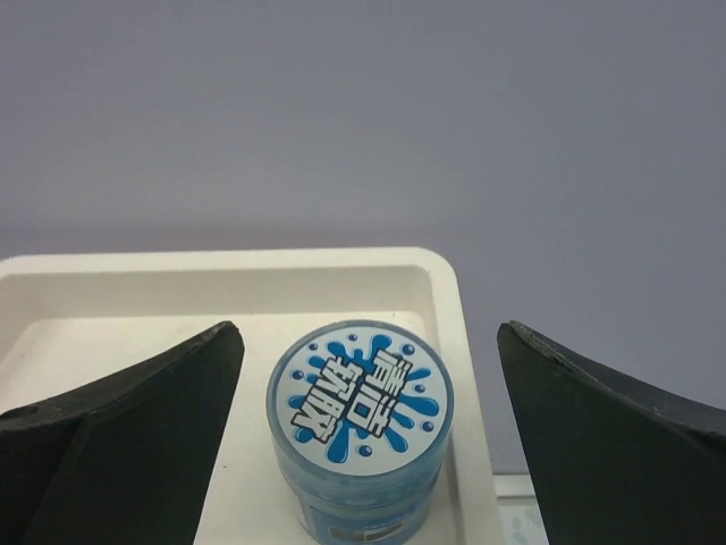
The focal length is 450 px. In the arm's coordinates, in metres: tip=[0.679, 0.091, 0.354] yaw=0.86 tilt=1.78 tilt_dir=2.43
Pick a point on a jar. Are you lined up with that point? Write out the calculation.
Jar: at (361, 394)
Spot straight below the gripper: (369, 366)
Error right in the picture ≈ -0.002 m
Error up in the picture ≈ -0.011 m
Picture right, in the arm's axes = (cos(yaw), sin(yaw)) = (cos(0.86), sin(0.86)) = (0.652, 0.758)
Picture up, in the arm's axes = (-sin(yaw), cos(yaw)) = (-0.758, 0.652)
Move = error right × picture right + error up × picture up = -0.002 × (0.652, 0.758) + (-0.011) × (-0.758, 0.652) = (0.007, -0.009) m
Target = tip + move = (0.679, 0.091) + (0.007, -0.009) = (0.686, 0.082) m
Distance to move = √(0.007² + (-0.009)²) = 0.011 m
Lined up (within 0.02 m)? 0.011 < 0.02, so yes
